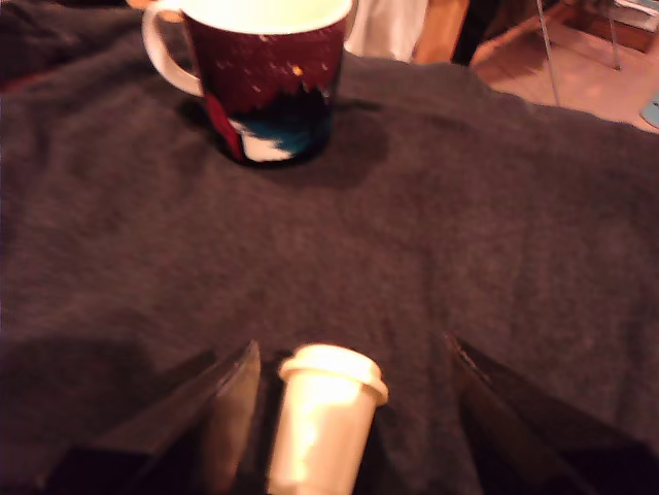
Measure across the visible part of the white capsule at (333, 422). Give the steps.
Actual size ≈ 2.9 cm
Edges: (279, 417), (370, 426)
Apparent size = √((370 - 279)² + (426 - 417)²) = 91 px
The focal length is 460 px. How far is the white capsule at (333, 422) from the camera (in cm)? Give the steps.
Depth = focal length × actual size / apparent size = 460 × 2.9 / 91 = 14.7 cm
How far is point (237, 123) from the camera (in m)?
0.24
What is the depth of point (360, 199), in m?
0.24
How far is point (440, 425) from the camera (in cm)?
16.7
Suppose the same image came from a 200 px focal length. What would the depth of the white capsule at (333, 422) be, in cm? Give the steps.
Depth = focal length × actual size / apparent size = 200 × 2.9 / 91 = 6.4 cm
